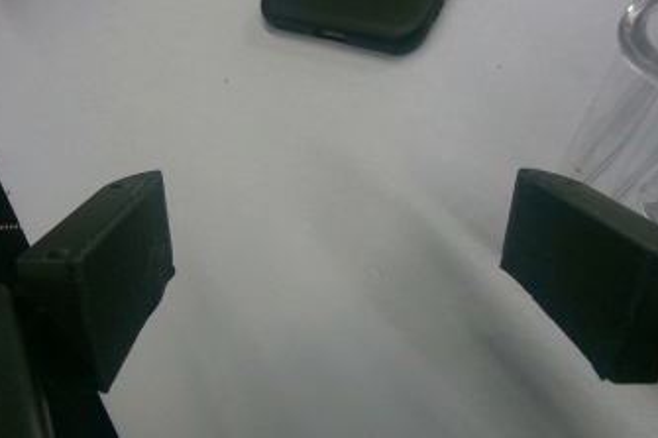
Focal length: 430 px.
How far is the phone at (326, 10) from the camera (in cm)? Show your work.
Physical span ~ 7.5 cm
Opposite edges: (262, 10), (438, 10)
Apparent span = 438 - 262 = 176 px
Depth = focal length * physical span / apparent span = 430 * 7.5 / 176 = 18.3 cm
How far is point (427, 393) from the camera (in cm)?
12.3
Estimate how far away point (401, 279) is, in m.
0.137
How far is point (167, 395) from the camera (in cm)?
14.4
